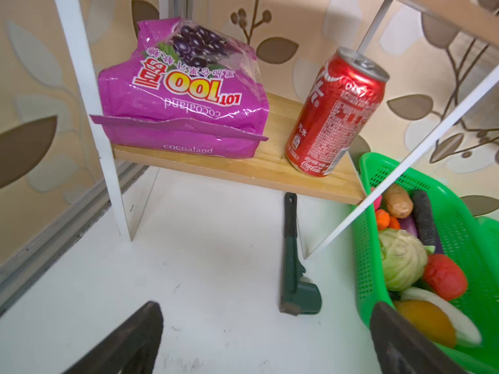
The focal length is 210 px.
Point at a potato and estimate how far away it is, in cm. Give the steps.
Location: (399, 201)
Edge pixels: (388, 212), (407, 193)
Apparent size = sqrt((407 - 388)**2 + (212 - 193)**2) = 27 px
Physical size ~ 5.8 cm
Distance = focal length * physical size / apparent size = 210 * 5.8 / 27 = 45.1 cm
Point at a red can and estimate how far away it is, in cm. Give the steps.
Location: (336, 109)
Edge pixels: (308, 95), (360, 132)
Apparent size = sqrt((360 - 308)**2 + (132 - 95)**2) = 64 px
Physical size ~ 6.1 cm
Distance = focal length * physical size / apparent size = 210 * 6.1 / 64 = 20.0 cm
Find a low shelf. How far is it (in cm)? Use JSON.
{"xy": [226, 166], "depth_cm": 22.8}
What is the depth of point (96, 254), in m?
0.282
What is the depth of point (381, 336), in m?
0.086
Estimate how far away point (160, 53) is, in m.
0.176
